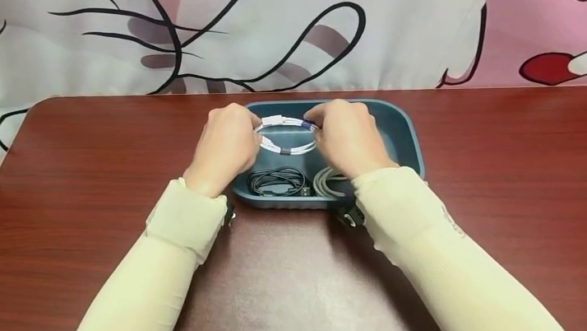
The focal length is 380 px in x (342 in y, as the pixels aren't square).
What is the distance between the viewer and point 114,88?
602 mm

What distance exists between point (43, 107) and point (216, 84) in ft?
1.031

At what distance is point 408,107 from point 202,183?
1.320 ft

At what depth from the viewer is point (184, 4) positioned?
17.29 inches

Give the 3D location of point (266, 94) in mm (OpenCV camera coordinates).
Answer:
(-44, -130, 630)

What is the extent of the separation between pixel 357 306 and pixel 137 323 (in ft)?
0.817

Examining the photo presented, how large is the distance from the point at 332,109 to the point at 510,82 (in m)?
0.363

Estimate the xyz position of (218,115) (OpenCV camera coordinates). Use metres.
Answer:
(-0.082, -0.060, 0.410)

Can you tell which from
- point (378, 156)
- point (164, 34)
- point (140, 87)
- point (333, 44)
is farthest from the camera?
point (140, 87)

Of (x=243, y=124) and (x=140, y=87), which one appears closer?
(x=243, y=124)

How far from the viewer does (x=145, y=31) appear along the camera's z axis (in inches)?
18.97

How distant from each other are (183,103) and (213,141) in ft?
0.922

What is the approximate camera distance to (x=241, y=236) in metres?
0.504

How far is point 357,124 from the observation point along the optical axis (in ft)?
1.326

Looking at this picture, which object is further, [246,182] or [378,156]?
[246,182]

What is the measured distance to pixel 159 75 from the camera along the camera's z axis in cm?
57.0

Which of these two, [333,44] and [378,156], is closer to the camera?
[378,156]

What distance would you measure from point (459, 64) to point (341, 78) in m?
0.168

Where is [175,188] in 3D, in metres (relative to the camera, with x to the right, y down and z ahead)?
(-0.113, 0.025, 0.363)

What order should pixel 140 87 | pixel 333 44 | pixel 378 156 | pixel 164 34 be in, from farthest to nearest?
pixel 140 87, pixel 333 44, pixel 164 34, pixel 378 156

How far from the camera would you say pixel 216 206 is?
36.6 centimetres

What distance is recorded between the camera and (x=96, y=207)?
52.4cm

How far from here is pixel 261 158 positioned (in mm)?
562
